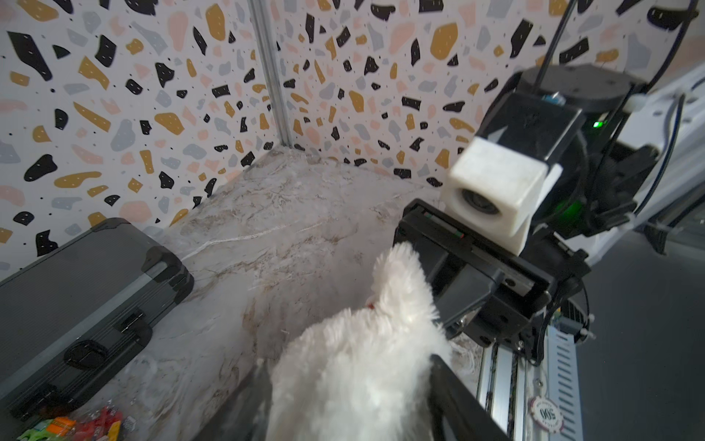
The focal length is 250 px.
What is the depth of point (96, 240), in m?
0.450
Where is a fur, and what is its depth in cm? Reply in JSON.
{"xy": [351, 372], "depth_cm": 9.6}
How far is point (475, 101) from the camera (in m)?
0.597
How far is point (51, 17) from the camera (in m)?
0.388
